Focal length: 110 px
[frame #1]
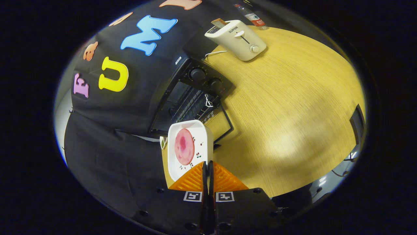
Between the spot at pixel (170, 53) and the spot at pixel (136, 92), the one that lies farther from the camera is the spot at pixel (136, 92).
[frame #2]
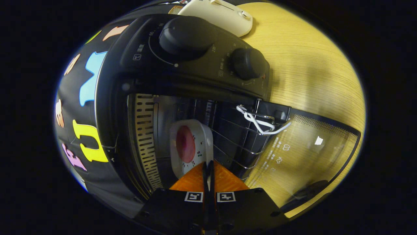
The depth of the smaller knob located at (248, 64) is 7.3 cm.
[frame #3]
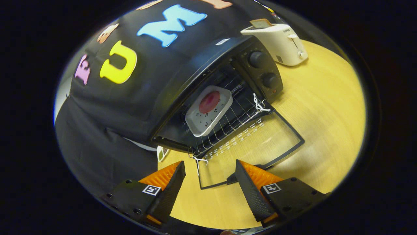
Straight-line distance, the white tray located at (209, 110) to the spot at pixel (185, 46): 46.5 cm.
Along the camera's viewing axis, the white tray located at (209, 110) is 28.9 cm out.
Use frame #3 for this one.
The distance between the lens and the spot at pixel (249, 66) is 15.2 cm.
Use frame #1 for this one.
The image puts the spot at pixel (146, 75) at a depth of 54.2 cm.
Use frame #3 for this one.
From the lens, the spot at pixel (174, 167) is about 11.8 cm away.
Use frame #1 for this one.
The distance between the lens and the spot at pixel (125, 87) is 52.8 cm.
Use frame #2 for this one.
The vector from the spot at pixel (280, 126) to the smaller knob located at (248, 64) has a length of 8.0 cm.
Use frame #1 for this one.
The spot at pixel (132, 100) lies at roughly 62.2 cm from the camera.
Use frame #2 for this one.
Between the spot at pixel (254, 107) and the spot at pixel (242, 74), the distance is 5.5 cm.
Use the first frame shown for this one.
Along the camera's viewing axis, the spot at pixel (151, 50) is 42.7 cm out.
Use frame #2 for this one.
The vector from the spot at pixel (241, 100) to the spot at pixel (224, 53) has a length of 5.8 cm.
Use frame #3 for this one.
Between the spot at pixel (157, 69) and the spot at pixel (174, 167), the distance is 58.2 cm.
